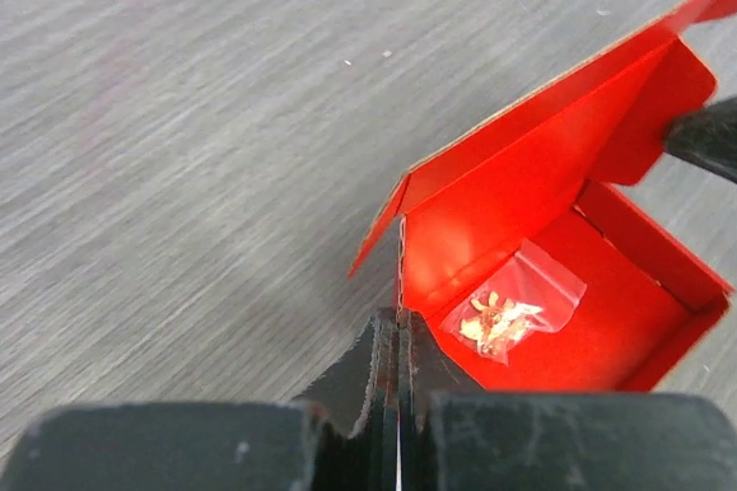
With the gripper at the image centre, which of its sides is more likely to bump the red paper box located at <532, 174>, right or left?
Right.
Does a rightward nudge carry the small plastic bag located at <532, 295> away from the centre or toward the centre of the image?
Away from the centre.
